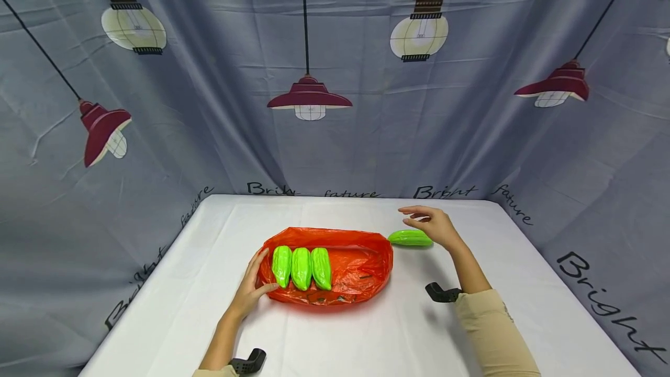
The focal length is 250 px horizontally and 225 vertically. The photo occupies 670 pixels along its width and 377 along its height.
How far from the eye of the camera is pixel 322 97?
0.59 meters

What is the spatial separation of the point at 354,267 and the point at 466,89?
0.56 meters

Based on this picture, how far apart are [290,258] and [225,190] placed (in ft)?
1.31

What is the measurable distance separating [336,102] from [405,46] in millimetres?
193

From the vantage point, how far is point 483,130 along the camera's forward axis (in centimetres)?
67.7

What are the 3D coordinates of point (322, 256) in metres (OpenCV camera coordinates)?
(-0.016, 0.181, 0.596)

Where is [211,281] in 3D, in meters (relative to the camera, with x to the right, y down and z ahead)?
(-0.279, 0.244, 0.582)

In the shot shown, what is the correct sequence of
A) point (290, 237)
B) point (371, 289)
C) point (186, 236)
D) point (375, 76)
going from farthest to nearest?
point (186, 236) > point (290, 237) > point (375, 76) > point (371, 289)

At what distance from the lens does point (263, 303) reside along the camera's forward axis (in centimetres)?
54.2

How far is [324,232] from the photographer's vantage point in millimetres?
611

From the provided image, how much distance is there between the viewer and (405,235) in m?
0.65

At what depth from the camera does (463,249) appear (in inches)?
17.73

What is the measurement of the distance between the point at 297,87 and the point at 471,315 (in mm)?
606

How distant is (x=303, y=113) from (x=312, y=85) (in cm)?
7.8

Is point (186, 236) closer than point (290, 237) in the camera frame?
No

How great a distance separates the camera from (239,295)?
491 mm

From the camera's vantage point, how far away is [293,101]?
1.946ft

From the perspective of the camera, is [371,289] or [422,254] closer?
[371,289]

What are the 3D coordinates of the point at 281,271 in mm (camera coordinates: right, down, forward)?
(-108, 209, 561)

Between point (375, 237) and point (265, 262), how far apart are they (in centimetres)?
26.5

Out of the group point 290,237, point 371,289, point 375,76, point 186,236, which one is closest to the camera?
point 371,289

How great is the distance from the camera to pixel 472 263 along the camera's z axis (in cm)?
43.5
